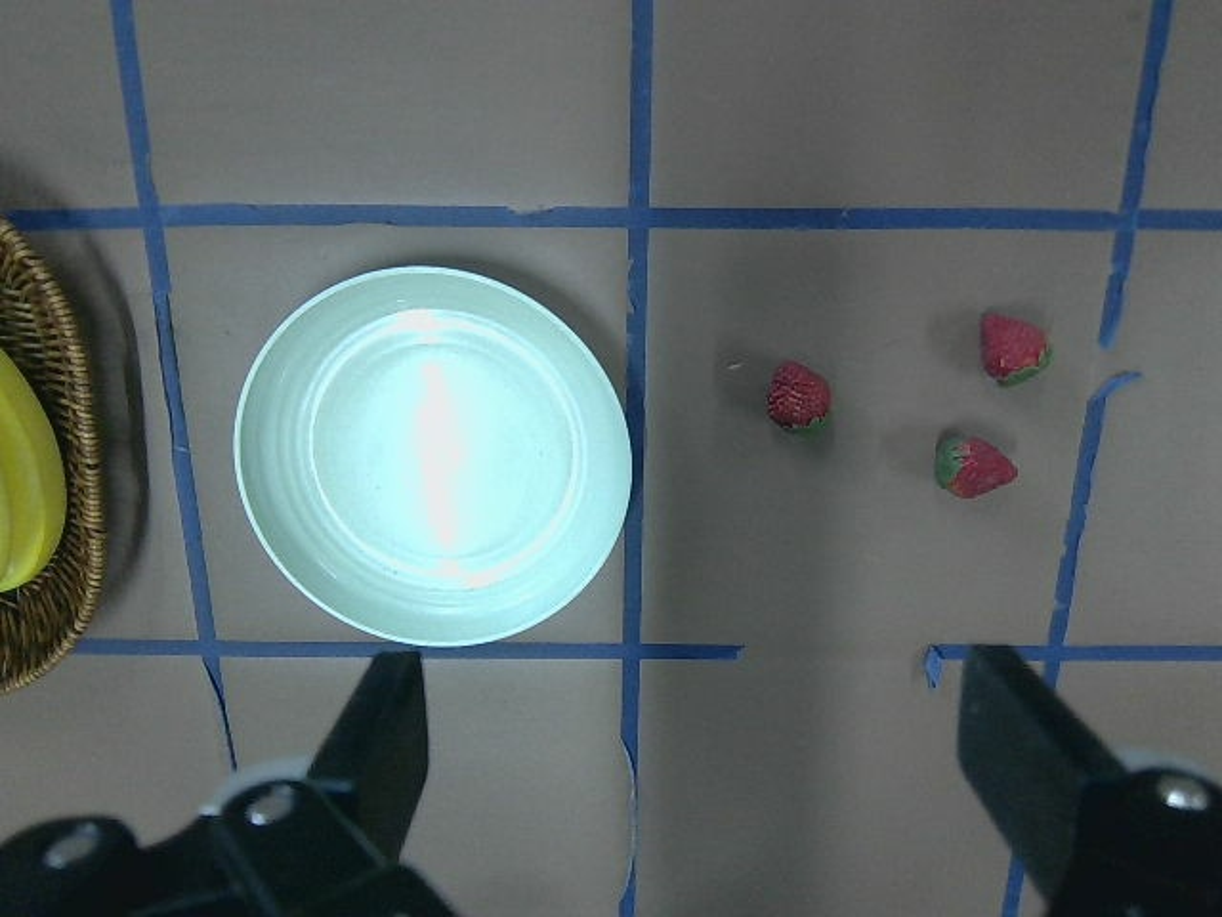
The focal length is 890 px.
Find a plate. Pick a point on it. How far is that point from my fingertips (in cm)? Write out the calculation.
Where the fingertips would meet: pixel (690, 672), depth ~ 15.9 cm
Plate: pixel (434, 457), depth ~ 46.2 cm
Forward = object depth - fingertip depth = 46.2 - 15.9 = 30.3 cm
Right of the fingertips ~ -11.1 cm
Down from the fingertips ~ -3.7 cm
Straight-line distance = sqrt(forward**2 + right**2 + down**2) = sqrt(30.3**2 + (-11.1)**2 + (-3.7)**2) = 32.5 cm
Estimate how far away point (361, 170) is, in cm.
42.6
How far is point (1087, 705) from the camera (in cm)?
51.4
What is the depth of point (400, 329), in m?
0.439
